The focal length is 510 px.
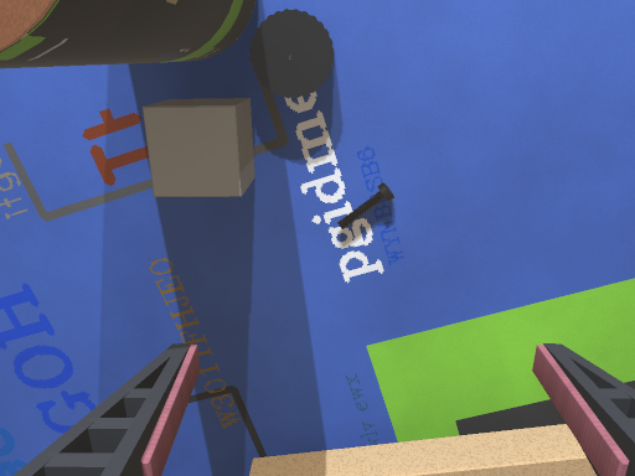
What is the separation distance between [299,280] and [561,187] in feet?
0.367

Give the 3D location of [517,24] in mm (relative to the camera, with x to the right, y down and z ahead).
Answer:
(71, -76, 181)

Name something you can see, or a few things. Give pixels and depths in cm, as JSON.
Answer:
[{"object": "cap", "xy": [292, 53], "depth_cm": 17.4}, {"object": "cube", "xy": [200, 146], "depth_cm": 16.9}, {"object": "bolt", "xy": [367, 205], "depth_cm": 20.0}]

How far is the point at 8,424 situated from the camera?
251 millimetres

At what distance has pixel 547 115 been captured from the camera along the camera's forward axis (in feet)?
0.626

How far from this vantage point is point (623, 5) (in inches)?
6.98

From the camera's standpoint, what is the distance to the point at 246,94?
0.193 meters

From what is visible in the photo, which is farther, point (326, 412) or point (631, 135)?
point (326, 412)

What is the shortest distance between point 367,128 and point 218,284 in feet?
0.300

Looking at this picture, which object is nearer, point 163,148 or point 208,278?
point 163,148

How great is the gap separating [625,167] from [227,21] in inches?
6.18

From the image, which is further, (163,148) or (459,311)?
(459,311)

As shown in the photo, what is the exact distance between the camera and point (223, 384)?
23.8 centimetres

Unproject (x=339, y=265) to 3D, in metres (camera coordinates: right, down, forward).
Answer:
(0.009, 0.012, 0.215)

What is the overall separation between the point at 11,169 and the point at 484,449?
0.775 ft

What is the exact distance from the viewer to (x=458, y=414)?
23.8 cm

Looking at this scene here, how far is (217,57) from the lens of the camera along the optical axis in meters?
0.189

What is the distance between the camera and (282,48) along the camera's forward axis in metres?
0.174
